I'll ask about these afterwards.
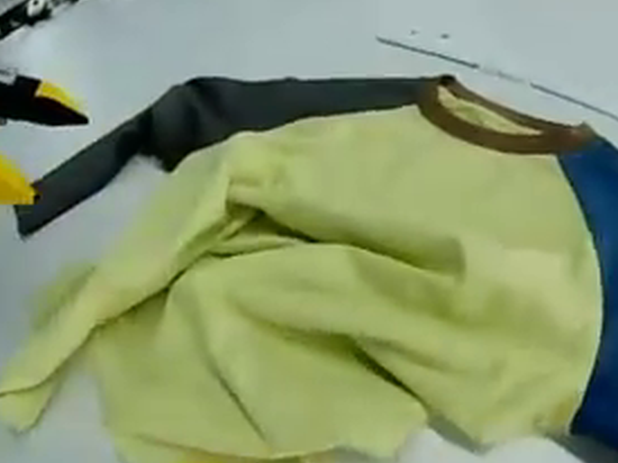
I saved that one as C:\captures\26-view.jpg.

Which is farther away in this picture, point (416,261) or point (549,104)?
Point (549,104)
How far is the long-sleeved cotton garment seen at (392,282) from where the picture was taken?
21 cm
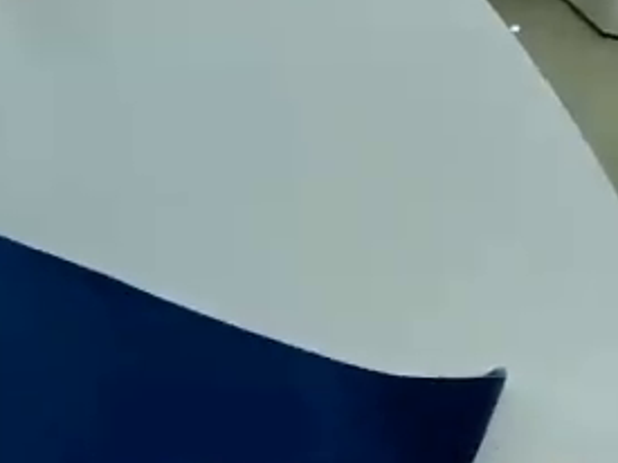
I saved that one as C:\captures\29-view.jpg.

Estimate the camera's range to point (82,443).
15 cm
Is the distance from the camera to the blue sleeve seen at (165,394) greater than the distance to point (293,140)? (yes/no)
No
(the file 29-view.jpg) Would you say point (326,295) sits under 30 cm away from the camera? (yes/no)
Yes
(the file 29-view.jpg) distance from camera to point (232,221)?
21 cm
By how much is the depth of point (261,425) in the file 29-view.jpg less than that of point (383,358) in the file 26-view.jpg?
5 cm
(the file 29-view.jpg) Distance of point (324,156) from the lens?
24 cm
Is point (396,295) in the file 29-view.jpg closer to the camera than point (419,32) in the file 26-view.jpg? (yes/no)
Yes
